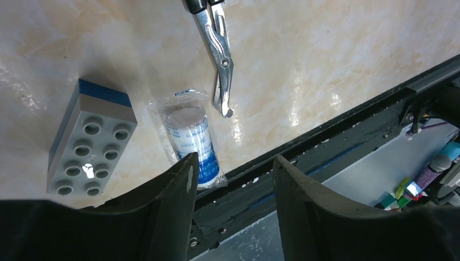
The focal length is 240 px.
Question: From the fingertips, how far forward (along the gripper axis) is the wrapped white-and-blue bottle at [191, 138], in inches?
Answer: That'd be 1.3 inches.

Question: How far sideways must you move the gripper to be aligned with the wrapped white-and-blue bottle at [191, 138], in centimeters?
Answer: That's 3.4 centimeters left.

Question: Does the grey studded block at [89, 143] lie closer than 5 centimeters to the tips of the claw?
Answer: no

